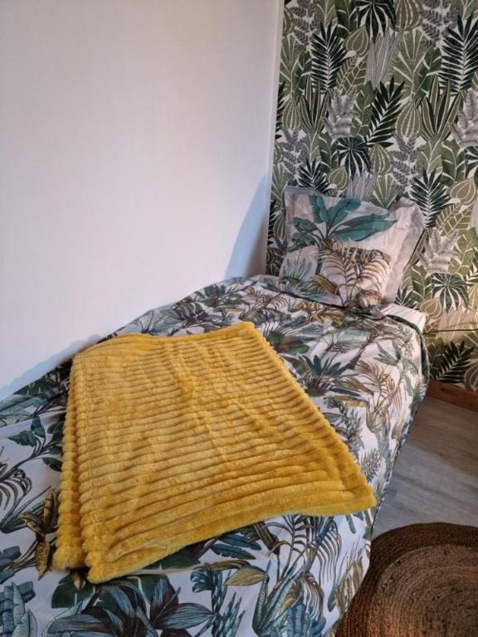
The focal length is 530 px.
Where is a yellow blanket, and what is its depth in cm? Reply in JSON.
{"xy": [190, 449], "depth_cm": 144.5}
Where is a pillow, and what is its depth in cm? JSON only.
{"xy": [348, 248], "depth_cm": 229.9}
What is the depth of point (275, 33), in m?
2.381
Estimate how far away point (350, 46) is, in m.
2.231
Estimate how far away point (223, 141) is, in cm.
229.0
